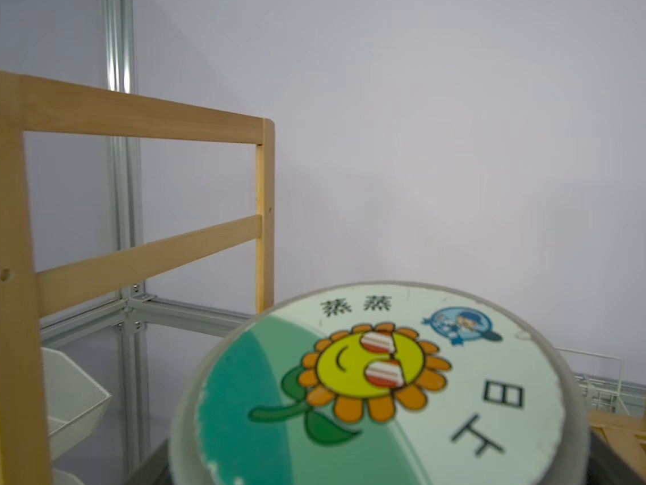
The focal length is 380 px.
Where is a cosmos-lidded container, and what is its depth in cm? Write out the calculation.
Position in the image: (380, 426)
Opposite edges: (172, 423), (587, 423)
Apparent size = 587 - 172 = 415 px
Actual size ~ 7.4 cm
Depth = focal length * actual size / apparent size = 380 * 7.4 / 415 = 6.8 cm
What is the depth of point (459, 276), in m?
0.515
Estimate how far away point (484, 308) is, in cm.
9.9
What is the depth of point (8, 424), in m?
0.162
